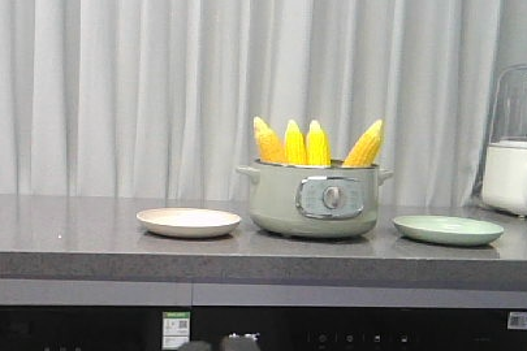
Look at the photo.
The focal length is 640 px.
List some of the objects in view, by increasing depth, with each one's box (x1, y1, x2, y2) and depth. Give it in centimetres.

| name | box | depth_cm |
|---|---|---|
| yellow corn cob | [342, 120, 384, 168] | 122.1 |
| yellow corn cob | [254, 117, 286, 164] | 125.1 |
| yellow corn cob | [285, 120, 307, 165] | 125.4 |
| yellow corn cob | [306, 120, 331, 166] | 127.0 |

